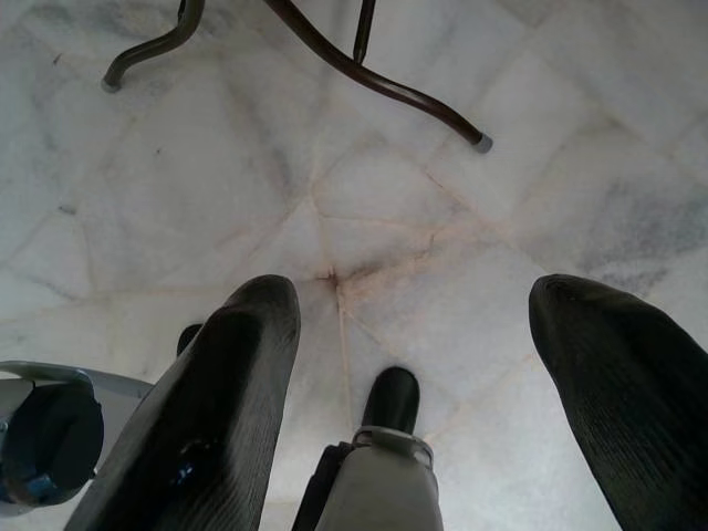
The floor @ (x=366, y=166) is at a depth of 70.4 cm.
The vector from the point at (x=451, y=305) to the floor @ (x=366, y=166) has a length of 25.1 cm.
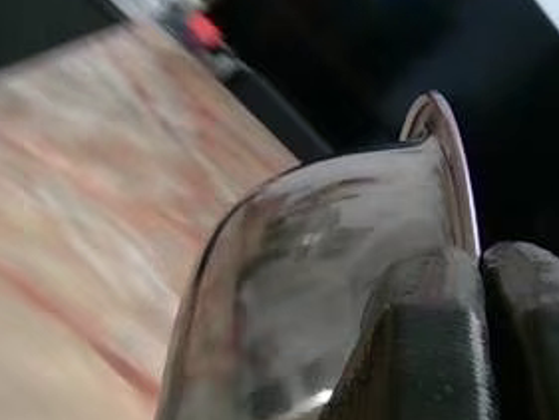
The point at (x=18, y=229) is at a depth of 50.1 cm.
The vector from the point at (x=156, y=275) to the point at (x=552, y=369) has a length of 53.6 cm.
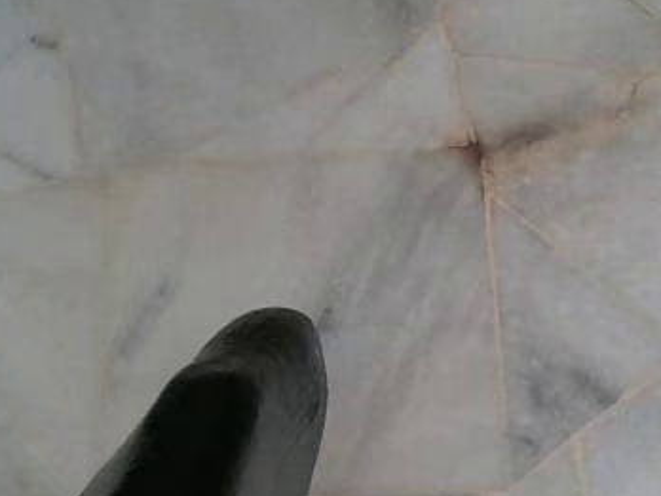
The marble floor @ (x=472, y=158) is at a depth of 72.1 cm.
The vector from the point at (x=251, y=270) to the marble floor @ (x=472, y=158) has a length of 23.1 cm.
